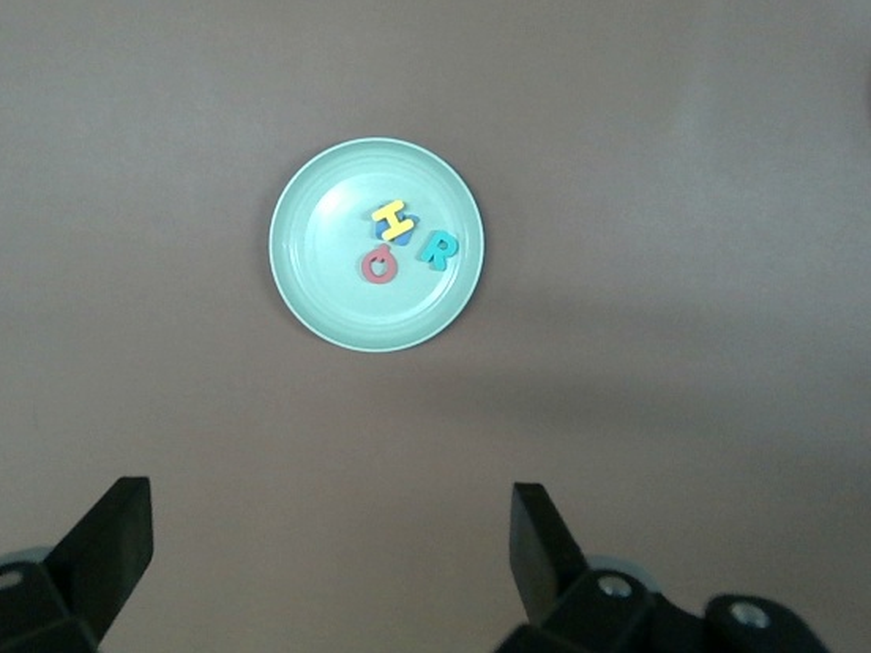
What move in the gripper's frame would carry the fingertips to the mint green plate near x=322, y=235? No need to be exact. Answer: 4 centimetres left, then 7 centimetres up, then 43 centimetres forward.
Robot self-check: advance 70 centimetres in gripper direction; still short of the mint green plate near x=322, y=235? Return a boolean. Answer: False
